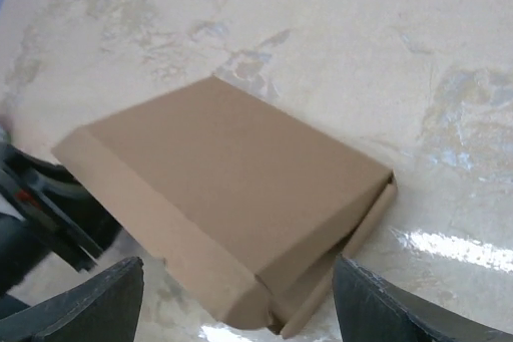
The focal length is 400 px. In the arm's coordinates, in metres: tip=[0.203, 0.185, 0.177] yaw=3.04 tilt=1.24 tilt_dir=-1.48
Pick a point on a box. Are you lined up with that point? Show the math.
Box: pixel (232, 191)
Going straight down, the gripper lands at: (347, 302)
Error right in the image ≈ -0.040 m
Error up in the image ≈ 0.060 m
Image right, in the arm's axes = (cos(yaw), sin(yaw)) = (cos(3.04), sin(3.04)) = (-0.995, 0.101)
Image up, in the arm's axes = (-sin(yaw), cos(yaw)) = (-0.101, -0.995)
Move = error right * image right + error up * image up = -0.040 * (-0.995, 0.101) + 0.060 * (-0.101, -0.995) = (0.034, -0.064) m
New position = tip + move = (0.203, 0.185) + (0.034, -0.064) = (0.237, 0.121) m
Distance to move = sqrt(0.034^2 + (-0.064)^2) = 0.072 m
Lined up (within 0.02 m)? 0.072 >= 0.02, so no
